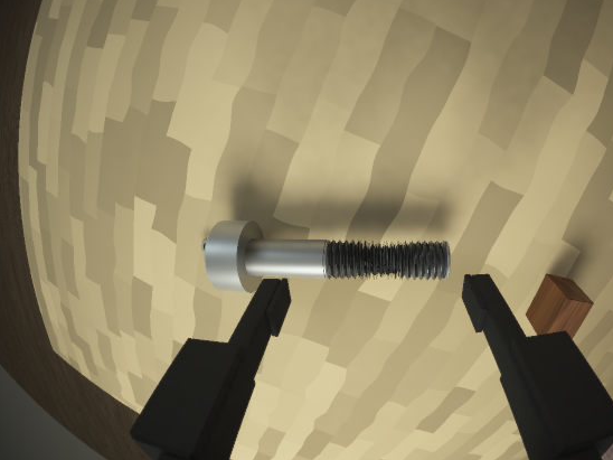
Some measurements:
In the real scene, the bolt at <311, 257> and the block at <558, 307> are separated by 14cm, point to point.
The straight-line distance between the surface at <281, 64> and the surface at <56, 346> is 46cm.
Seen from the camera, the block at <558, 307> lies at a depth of 13cm.
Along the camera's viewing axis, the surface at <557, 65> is 11cm out.
